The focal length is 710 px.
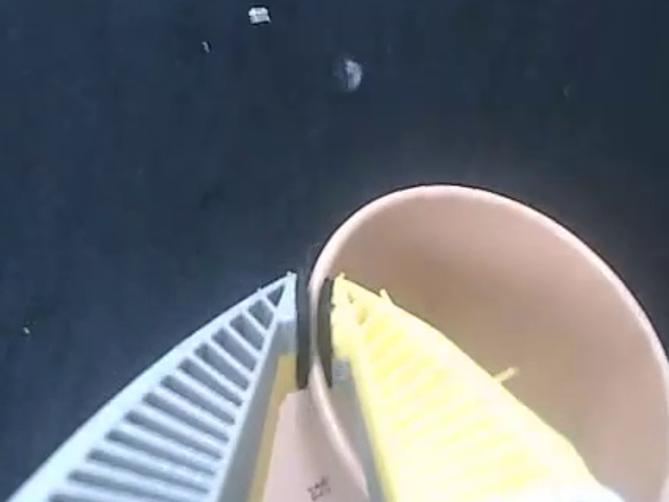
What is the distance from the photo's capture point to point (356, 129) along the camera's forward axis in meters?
0.21

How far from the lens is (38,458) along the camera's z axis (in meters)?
0.22

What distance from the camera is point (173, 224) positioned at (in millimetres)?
213

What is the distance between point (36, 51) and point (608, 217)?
0.18 metres

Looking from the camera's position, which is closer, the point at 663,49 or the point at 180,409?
the point at 180,409

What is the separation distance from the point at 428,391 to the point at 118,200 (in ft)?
0.46

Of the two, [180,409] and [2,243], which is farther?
[2,243]

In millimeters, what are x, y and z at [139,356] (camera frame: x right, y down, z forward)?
(-56, 30, 213)

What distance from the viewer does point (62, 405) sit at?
0.21 meters

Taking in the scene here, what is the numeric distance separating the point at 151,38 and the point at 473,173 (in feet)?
0.34

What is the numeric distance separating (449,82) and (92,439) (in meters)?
0.15

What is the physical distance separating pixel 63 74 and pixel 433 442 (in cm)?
17.2

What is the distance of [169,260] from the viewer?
0.21m

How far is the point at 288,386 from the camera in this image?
0.12m

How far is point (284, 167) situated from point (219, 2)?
0.05 m

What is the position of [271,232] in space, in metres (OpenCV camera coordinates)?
(-0.018, -0.006, 0.211)

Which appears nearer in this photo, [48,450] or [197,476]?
[197,476]

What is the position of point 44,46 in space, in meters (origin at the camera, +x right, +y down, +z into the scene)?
(-0.087, -0.061, 0.217)

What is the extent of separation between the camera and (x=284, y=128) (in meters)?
0.21

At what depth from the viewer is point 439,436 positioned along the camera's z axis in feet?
0.31

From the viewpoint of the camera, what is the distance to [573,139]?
20.7 cm
